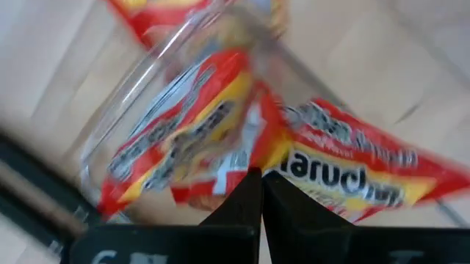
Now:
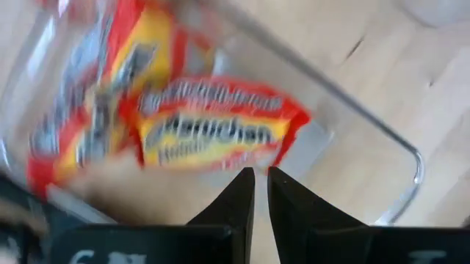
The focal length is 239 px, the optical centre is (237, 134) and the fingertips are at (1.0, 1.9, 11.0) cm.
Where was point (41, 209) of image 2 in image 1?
[86, 216]
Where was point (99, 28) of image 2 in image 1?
[190, 79]
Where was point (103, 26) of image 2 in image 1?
[196, 79]
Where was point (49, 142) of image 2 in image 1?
[123, 172]
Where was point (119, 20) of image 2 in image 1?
[213, 79]
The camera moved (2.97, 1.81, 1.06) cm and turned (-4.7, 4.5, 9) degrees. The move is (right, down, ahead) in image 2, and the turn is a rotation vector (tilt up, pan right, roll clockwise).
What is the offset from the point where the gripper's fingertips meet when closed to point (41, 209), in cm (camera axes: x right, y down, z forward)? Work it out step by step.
Same point in image 1: (86, 216)
Lens distortion: small
Without the rotation = (86, 216) rotated by (4.7, -4.5, -9) degrees = (77, 223)
Parallax in x = 77 - 41 = 36 px
Pixels from centre = 77 - 237 = -160 px
Depth = (focal length * move right - pixels from centre * move ahead) / parallax = (239 * 2.97 - (-160) * 1.06) / 36 = (709.83 - (-169.6)) / 36 = 879.43 / 36 = 24.4 cm
Right of the camera ~ -20.3 cm
Down from the camera ~ 7.8 cm
Offset = (right, down, depth) - fingertips = (-20.3, 7.8, 24.4) - (1.0, 1.9, 11.0) = (-21.3, 5.9, 13.4) cm
Is that point where the fingertips would close? no
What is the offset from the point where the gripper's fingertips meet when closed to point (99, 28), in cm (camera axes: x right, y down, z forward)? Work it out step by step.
Same point in image 1: (190, 79)
Lens distortion: small
Without the rotation = (190, 79) rotated by (4.7, -4.5, -9) degrees = (159, 67)
Parallax in x = 159 - 99 = 60 px
Pixels from centre = 159 - 237 = -78 px
Depth = (focal length * move right - pixels from centre * move ahead) / parallax = (239 * 2.97 - (-78) * 1.06) / 60 = (709.83 - (-82.68)) / 60 = 792.51 / 60 = 13.2 cm
Right of the camera ~ -7.7 cm
Down from the camera ~ -6.0 cm
Offset = (right, down, depth) - fingertips = (-7.7, -6.0, 13.2) - (1.0, 1.9, 11.0) = (-8.7, -7.9, 2.2) cm
Is that point where the fingertips would close? no
